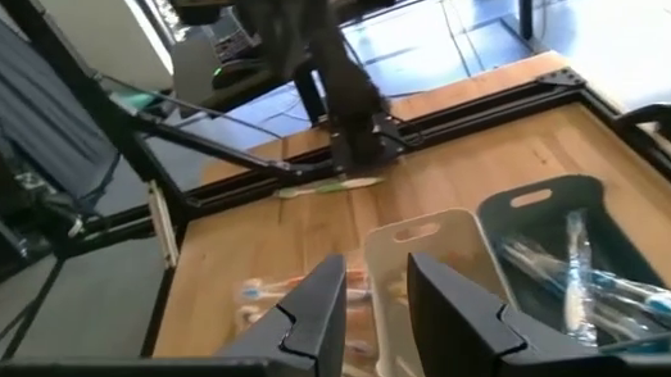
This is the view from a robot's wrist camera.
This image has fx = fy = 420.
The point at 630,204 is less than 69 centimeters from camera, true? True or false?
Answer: true
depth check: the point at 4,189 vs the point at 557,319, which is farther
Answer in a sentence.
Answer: Looking at the point at 4,189 and the point at 557,319, the one further back is the point at 4,189.
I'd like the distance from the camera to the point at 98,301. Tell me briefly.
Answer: The point at 98,301 sits 199.9 centimeters from the camera.
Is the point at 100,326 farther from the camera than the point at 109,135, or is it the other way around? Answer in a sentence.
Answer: When the point at 100,326 and the point at 109,135 are compared by camera distance, the farther is the point at 100,326.
